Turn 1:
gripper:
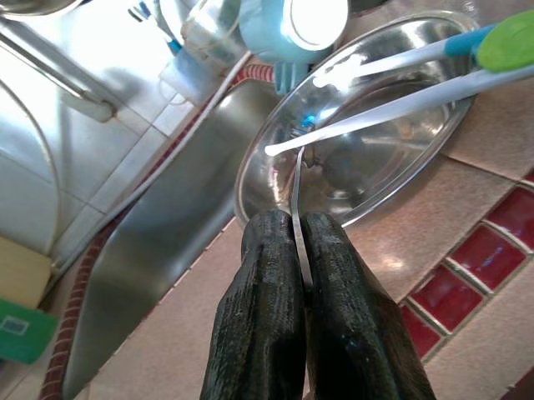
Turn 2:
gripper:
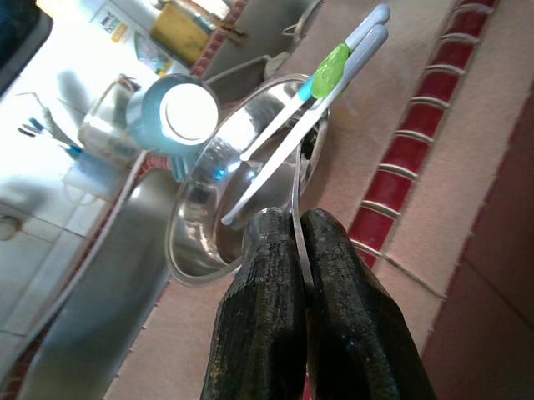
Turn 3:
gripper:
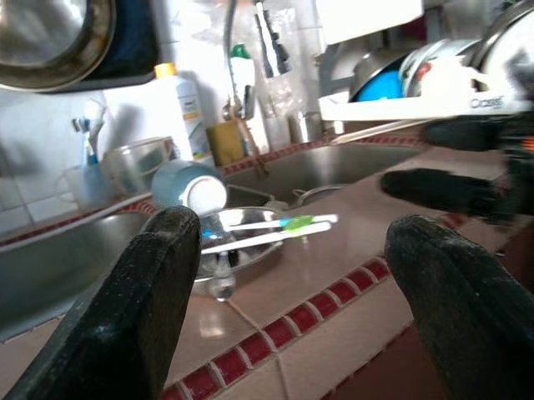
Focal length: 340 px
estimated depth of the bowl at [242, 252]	30.7 centimetres
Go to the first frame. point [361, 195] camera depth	18.3 centimetres
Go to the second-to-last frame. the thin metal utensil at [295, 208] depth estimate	10.4 centimetres
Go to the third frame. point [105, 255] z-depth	59.1 centimetres
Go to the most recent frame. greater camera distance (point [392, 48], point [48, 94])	point [392, 48]
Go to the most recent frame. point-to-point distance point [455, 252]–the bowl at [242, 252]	24.6 centimetres
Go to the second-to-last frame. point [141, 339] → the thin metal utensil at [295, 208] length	20.8 centimetres
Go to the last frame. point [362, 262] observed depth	27.6 centimetres
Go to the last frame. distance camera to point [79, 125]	54.0 centimetres
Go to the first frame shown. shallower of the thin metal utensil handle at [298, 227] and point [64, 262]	the thin metal utensil handle at [298, 227]
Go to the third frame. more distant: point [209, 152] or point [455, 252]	point [209, 152]
